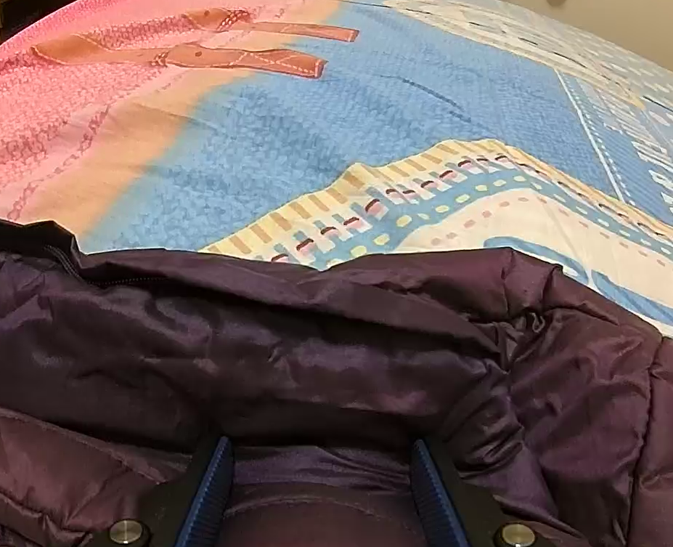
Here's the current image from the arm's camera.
Q: Which lies at the greater depth: the spot at pixel [78, 163] or the spot at pixel [132, 370]?
A: the spot at pixel [78, 163]
Q: Tell me whether the spot at pixel [176, 519] is closer to the camera than the spot at pixel [597, 71].
A: yes
Q: is the spot at pixel [202, 529] further away than 7.1 inches from cam
A: no
Q: Of the two, the spot at pixel [618, 339] and the spot at pixel [368, 235], which one is farther back?
A: the spot at pixel [368, 235]
Q: In the actual world, the spot at pixel [368, 235] is how far from the spot at pixel [202, 529]?
A: 6.0 inches
